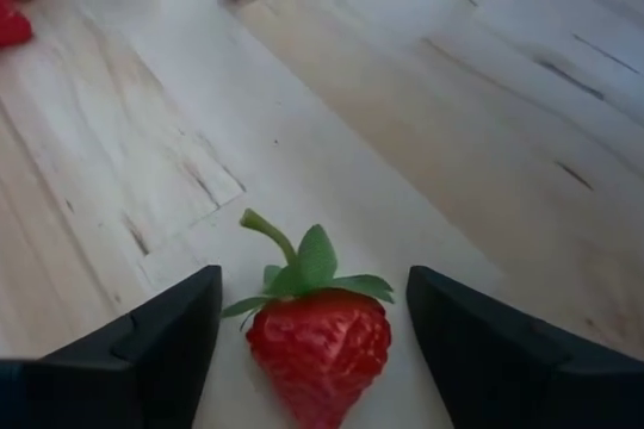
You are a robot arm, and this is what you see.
[request] Say the depth of the strawberry at pixel column 320, row 329.
[reply] 0.08 meters
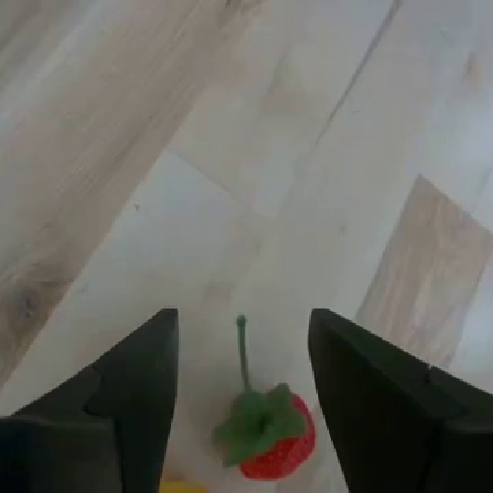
[request] Say the depth of the small red strawberry at pixel column 264, row 437.
[reply] 0.12 meters
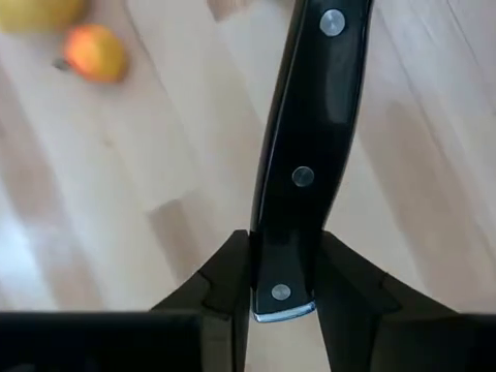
[request] Say the depth of the orange-yellow fruit at pixel column 95, row 53.
[reply] 0.18 meters
